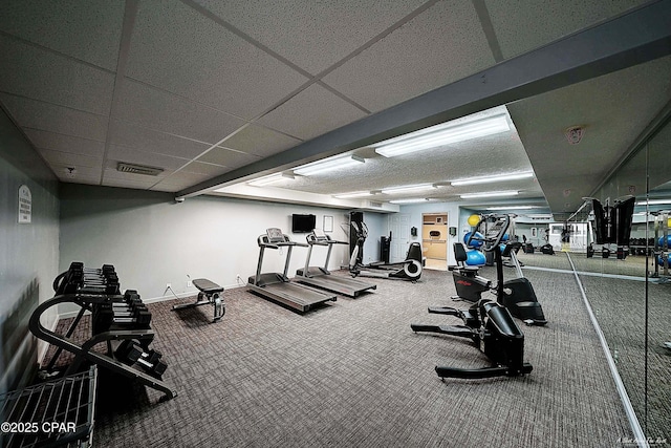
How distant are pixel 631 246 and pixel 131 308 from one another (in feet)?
17.3

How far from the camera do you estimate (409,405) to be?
2.02 m

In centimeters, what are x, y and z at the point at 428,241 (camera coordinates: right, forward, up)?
(394, 1009, -76)

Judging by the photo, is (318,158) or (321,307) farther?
(321,307)

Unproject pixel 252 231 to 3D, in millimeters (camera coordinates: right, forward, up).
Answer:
(-2163, 6168, -190)

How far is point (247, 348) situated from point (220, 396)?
818 mm

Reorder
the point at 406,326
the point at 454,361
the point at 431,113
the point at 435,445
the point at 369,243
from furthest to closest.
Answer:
the point at 369,243 > the point at 406,326 > the point at 454,361 > the point at 435,445 > the point at 431,113

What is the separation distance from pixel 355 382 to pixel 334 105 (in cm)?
243

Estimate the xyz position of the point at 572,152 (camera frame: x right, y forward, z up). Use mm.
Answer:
(2339, 2342, 702)

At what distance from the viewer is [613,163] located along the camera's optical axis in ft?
8.77

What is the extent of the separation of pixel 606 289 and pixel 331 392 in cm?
612

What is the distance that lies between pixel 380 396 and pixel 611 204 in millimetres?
3694

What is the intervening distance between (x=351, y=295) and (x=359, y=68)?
458cm

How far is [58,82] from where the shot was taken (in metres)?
1.20

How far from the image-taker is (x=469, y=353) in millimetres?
2857

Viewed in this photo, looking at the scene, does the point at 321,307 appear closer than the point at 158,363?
No

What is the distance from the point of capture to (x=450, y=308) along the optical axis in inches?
153

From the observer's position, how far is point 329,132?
1851 mm

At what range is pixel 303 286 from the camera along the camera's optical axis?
5316mm

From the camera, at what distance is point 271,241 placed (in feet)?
17.7

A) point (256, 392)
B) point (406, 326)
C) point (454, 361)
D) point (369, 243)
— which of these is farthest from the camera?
point (369, 243)

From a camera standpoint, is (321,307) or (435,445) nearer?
(435,445)

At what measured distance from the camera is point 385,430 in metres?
1.77
